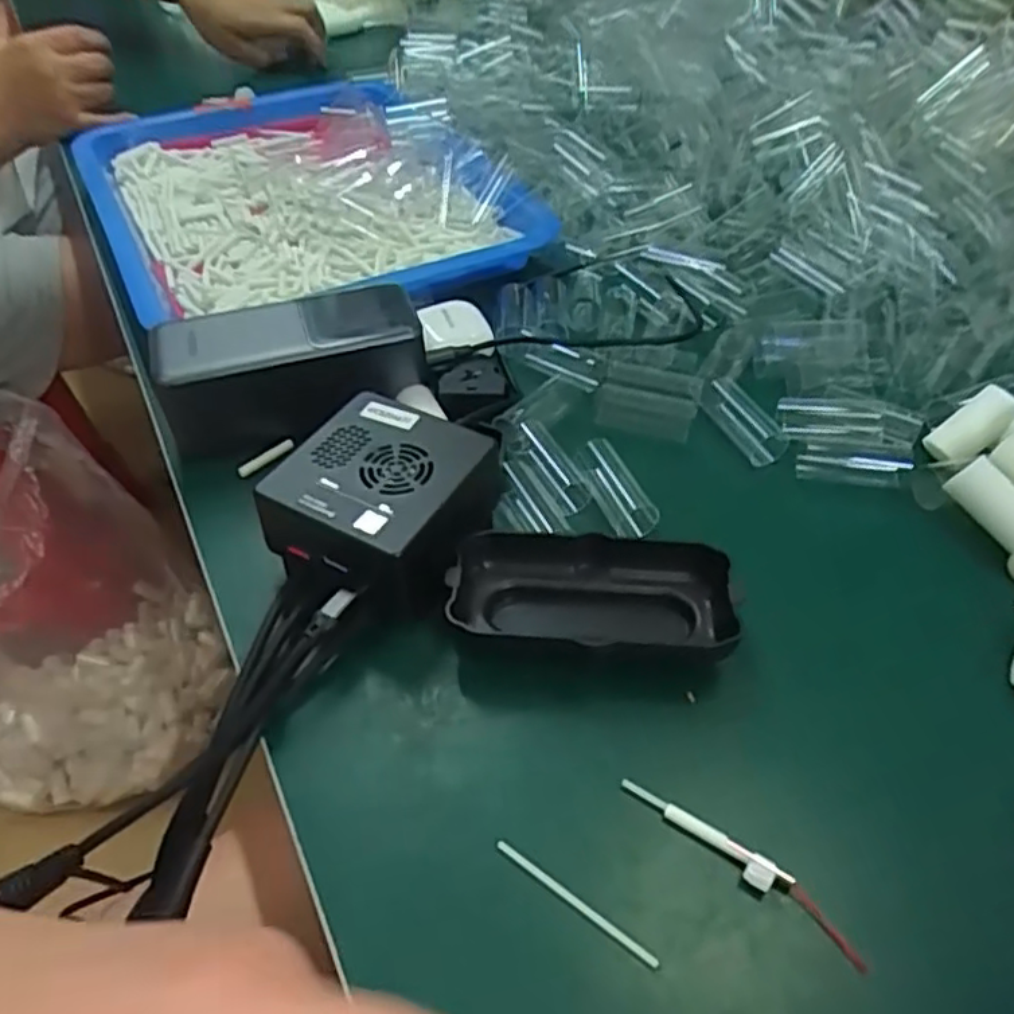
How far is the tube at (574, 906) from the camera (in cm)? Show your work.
Opposite edges: (497, 843), (659, 968)
Physical span ≈ 6.5 cm
Apparent span = √((659 - 497)² + (968 - 843)²) = 205 px
Focal length ≈ 790 px
Distance from the camera = focal length × physical span / apparent span = 790 × 6.5 / 205 = 25.0 cm
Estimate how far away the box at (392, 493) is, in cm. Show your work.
Opposite edges: (254, 488), (502, 488)
Physical span ≈ 10.6 cm
Apparent span = 502 - 254 = 248 px
Distance from the camera = focal length × physical span / apparent span = 790 × 10.6 / 248 = 33.8 cm
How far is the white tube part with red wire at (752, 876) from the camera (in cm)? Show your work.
Opposite edges: (622, 779), (866, 965)
Physical span ≈ 10.1 cm
Apparent span = √((866 - 622)² + (965 - 779)²) = 307 px
Distance from the camera = focal length × physical span / apparent span = 790 × 10.1 / 307 = 26.0 cm
